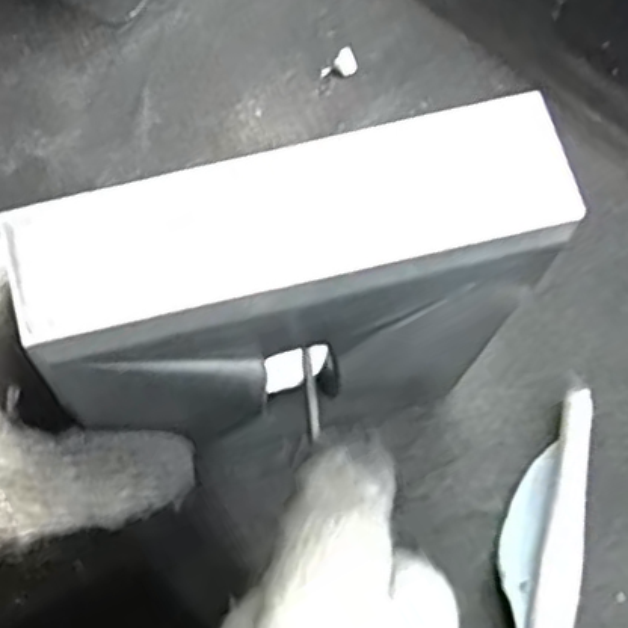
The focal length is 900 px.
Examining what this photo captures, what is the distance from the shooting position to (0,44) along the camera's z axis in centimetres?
37.9

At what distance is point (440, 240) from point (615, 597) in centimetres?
16.5

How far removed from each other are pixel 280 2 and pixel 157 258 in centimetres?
23.4

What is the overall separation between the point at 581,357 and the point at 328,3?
7.31 inches

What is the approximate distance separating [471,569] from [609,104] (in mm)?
201

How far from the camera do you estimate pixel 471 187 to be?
215mm

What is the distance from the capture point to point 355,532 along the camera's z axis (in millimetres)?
218

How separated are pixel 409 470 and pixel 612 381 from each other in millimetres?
82

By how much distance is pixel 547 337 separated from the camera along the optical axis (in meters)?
0.34

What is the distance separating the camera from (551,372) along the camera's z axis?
1.108 ft

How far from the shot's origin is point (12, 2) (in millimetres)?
386

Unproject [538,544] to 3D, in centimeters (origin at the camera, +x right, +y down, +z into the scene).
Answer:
(7.5, 7.7, 30.8)

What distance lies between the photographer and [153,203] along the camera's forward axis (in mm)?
208

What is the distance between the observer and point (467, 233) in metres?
0.21

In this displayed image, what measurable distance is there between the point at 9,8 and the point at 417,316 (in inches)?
9.96

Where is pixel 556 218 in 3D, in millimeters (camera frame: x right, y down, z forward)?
(55, -21, 215)

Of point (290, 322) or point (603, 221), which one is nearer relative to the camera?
point (290, 322)

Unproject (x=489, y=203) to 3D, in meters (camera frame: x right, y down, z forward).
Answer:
(0.040, -0.025, 0.215)

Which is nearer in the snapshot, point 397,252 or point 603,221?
point 397,252

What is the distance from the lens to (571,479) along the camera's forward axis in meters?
0.31
